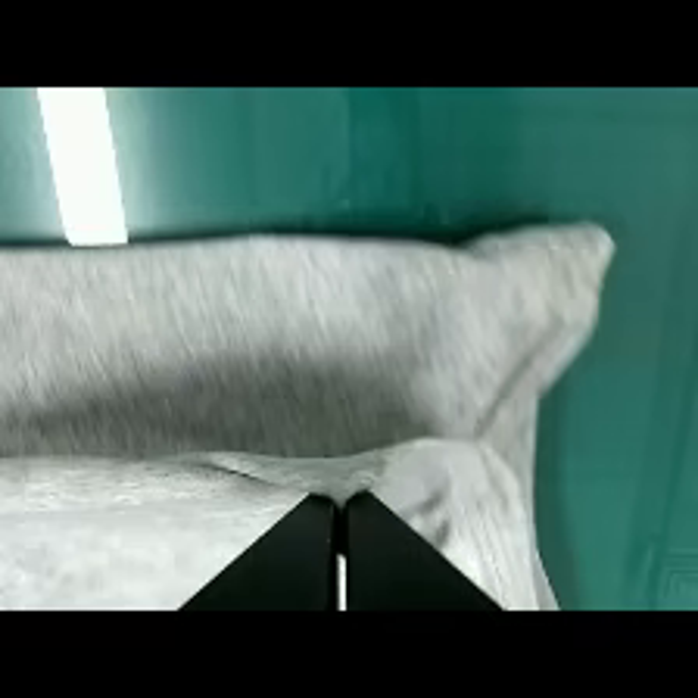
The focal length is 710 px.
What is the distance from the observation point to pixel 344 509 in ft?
0.485

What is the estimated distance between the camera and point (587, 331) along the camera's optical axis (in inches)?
9.09

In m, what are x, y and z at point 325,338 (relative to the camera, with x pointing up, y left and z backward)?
(0.016, -0.007, -0.228)

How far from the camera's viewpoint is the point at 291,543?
0.129 meters

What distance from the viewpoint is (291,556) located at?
4.85 inches

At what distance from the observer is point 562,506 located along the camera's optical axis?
0.859 ft

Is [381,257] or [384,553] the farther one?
[381,257]

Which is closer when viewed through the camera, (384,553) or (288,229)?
(384,553)

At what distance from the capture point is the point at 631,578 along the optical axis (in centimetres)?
27.3

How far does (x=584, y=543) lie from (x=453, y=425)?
7.8 centimetres

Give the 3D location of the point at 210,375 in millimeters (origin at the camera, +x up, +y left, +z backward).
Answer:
(4, 30, -231)

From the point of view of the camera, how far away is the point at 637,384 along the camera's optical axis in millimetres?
243

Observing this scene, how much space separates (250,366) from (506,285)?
0.278ft

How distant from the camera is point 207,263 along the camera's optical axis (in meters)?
0.223

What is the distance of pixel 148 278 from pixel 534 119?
4.98 inches

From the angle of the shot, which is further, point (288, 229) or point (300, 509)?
point (288, 229)

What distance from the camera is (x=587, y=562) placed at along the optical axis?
27.1 centimetres

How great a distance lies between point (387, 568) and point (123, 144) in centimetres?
16.1

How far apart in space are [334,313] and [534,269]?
6.3 cm

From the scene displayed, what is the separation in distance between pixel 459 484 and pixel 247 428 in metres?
0.071

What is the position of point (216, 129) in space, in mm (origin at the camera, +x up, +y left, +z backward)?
(78, 26, -216)
